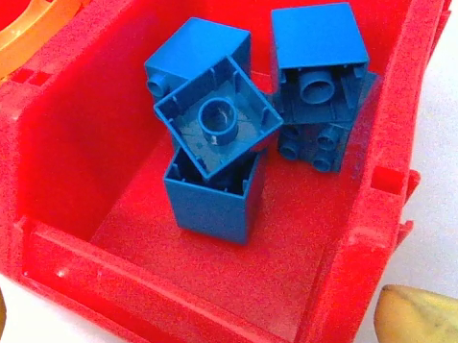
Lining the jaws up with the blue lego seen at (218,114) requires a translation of 1.0 cm right and 2.9 cm up.
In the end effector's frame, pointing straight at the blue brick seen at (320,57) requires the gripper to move up.
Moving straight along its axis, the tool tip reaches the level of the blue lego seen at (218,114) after 5.7 cm.
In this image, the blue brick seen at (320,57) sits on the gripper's right.
